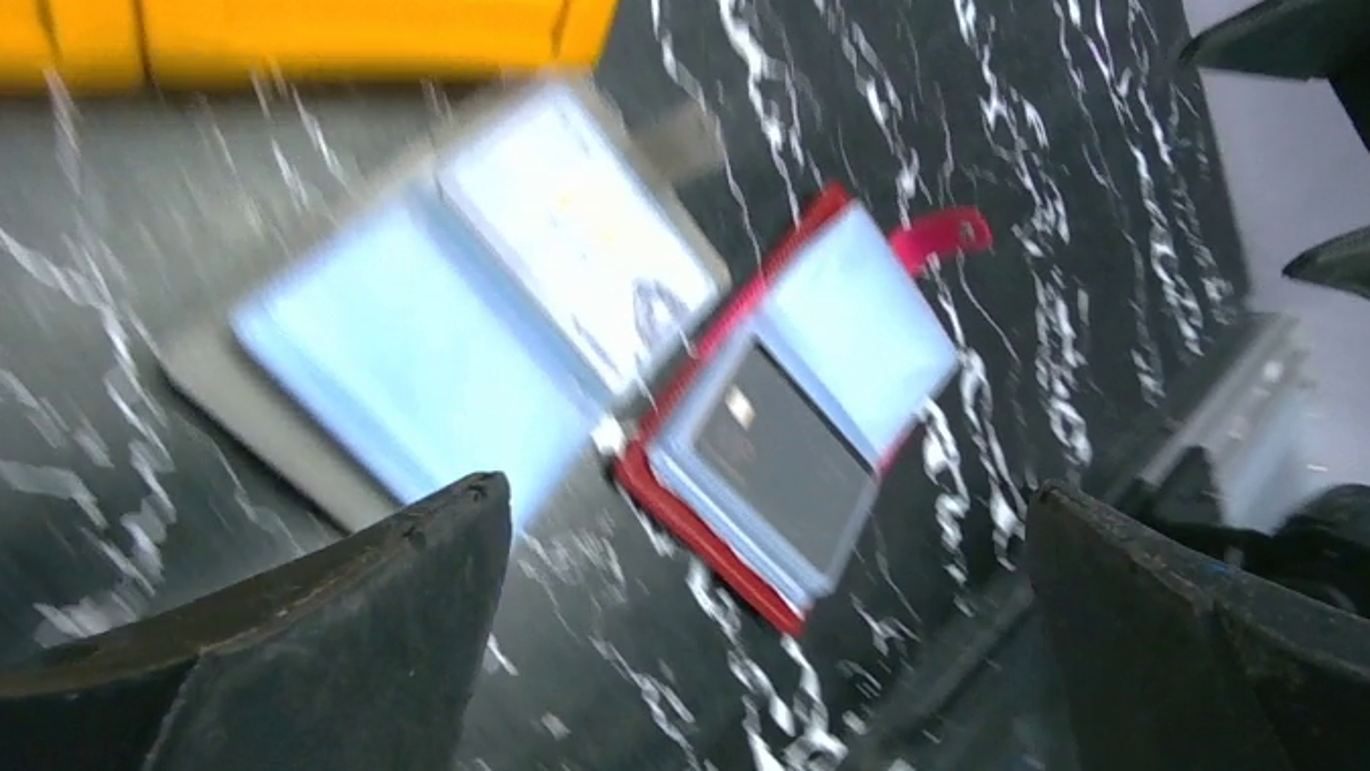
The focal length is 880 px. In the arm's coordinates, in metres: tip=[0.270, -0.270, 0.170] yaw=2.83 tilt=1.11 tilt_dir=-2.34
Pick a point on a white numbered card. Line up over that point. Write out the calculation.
White numbered card: pixel (544, 189)
Going straight down, the gripper lands at: (427, 471)
Offset right in the picture ≈ 0.030 m
Offset up in the picture ≈ 0.090 m
Picture right, in the arm's axes = (cos(yaw), sin(yaw)) = (cos(2.83), sin(2.83)) = (-0.952, 0.307)
Picture up, in the arm's axes = (-sin(yaw), cos(yaw)) = (-0.307, -0.952)
Move = offset right × picture right + offset up × picture up = 0.030 × (-0.952, 0.307) + 0.090 × (-0.307, -0.952) = (-0.056, -0.076) m
Goal = tip + move = (0.270, -0.270) + (-0.056, -0.076) = (0.214, -0.346) m
Distance to move = √((-0.056)² + (-0.076)²) = 0.094 m
Already lined up (within 0.02 m)? 0.094 ≥ 0.02, so no
